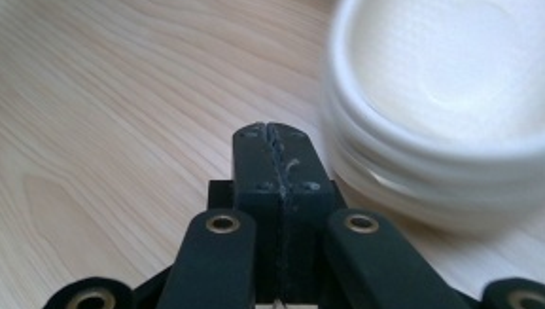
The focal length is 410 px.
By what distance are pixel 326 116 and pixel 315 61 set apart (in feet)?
0.10

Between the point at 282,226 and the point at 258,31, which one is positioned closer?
the point at 282,226

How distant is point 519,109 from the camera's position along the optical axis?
0.17 m

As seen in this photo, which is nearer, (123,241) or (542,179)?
(542,179)

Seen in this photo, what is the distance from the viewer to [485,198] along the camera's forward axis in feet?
0.50

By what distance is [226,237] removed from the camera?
0.226ft

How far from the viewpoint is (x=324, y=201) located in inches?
3.09

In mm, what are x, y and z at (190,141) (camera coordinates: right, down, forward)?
(-38, -6, 189)

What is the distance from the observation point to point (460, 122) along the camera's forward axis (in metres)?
0.17

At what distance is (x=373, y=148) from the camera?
156 mm

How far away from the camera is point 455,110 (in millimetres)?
170

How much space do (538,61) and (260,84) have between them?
0.11 meters

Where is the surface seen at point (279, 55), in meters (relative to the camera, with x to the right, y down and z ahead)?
(0.003, -0.047, 0.197)

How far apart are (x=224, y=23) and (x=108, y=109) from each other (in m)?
0.07

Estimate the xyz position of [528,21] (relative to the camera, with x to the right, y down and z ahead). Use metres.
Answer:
(0.106, -0.055, 0.179)

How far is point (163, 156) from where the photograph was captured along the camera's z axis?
188 millimetres

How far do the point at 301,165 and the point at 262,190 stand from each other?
1.2 centimetres

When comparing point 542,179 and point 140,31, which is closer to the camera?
point 542,179

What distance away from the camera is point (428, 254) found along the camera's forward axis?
0.499ft

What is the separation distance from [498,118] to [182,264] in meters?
0.15

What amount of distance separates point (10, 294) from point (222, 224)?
0.16 meters

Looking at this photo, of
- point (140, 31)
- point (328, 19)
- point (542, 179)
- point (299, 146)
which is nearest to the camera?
point (299, 146)

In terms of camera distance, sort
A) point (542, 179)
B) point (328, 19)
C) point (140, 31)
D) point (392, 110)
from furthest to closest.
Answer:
point (140, 31) > point (328, 19) > point (392, 110) > point (542, 179)
